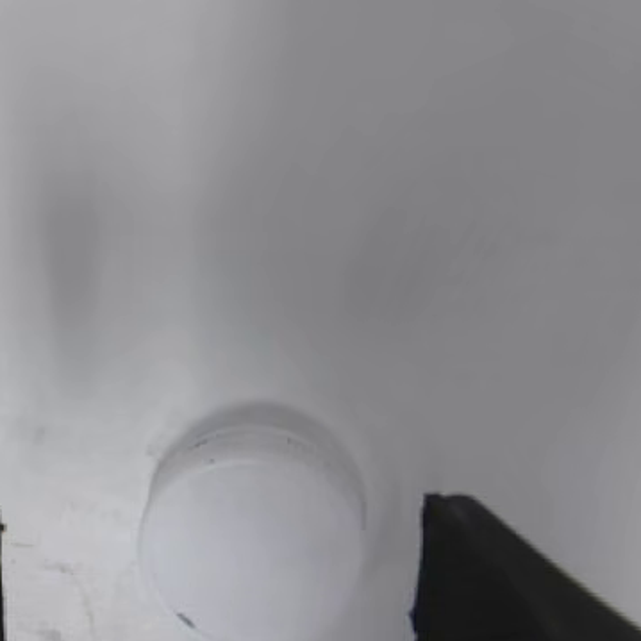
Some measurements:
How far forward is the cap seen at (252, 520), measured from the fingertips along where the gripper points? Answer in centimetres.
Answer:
3.2 centimetres.
